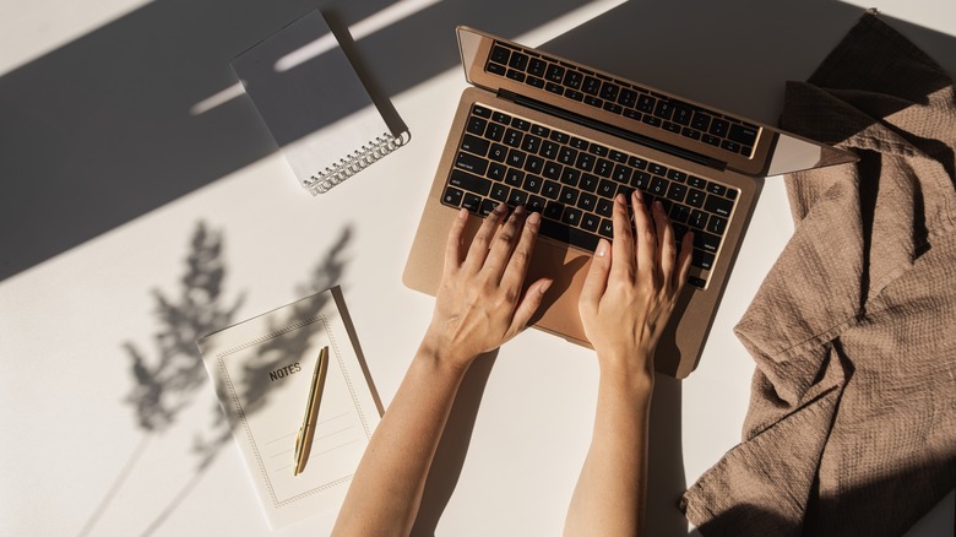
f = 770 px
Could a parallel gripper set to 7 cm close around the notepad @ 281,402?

No.

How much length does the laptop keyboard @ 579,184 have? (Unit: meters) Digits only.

0.262

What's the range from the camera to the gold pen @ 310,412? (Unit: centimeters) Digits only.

75.1

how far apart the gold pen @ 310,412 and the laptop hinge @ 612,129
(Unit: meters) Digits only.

0.398

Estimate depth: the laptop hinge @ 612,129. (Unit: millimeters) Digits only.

728

